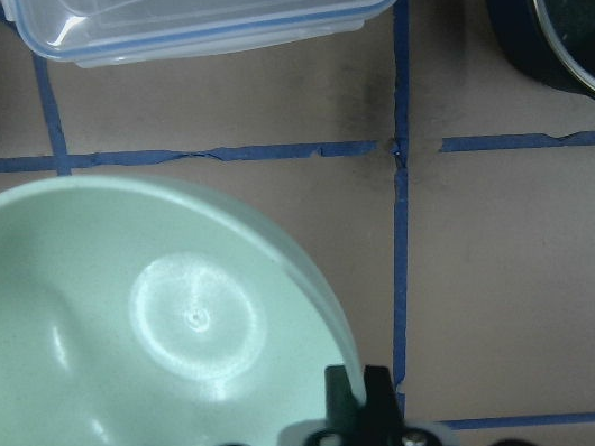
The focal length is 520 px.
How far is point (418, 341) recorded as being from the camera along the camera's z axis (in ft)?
1.33

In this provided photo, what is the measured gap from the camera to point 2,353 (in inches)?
6.99

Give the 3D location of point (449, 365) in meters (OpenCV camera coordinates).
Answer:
(0.122, 0.115, 0.413)

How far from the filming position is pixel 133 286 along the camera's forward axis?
0.642ft

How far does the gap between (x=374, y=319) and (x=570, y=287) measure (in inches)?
5.98

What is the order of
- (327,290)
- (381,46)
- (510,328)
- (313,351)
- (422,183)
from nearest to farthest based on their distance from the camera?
(327,290)
(313,351)
(381,46)
(422,183)
(510,328)

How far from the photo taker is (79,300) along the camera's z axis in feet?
0.63

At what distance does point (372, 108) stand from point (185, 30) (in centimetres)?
14.0

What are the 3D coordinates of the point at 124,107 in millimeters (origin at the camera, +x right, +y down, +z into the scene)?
(-116, -78, 353)

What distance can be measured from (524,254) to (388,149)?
13.2 centimetres

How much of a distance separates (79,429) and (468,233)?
28.2 cm

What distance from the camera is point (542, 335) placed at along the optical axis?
0.40 m

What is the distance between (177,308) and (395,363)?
0.852 ft

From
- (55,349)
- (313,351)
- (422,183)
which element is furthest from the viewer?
(422,183)

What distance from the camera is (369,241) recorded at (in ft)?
1.25

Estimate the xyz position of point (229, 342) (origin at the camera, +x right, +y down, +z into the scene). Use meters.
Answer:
(-0.026, 0.046, 0.201)

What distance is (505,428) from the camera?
43.2cm

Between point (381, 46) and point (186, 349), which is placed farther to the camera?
point (381, 46)

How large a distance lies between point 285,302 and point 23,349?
92 mm

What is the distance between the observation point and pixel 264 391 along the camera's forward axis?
0.20 meters

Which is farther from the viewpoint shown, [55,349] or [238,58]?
[238,58]

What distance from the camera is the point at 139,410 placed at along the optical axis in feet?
0.68
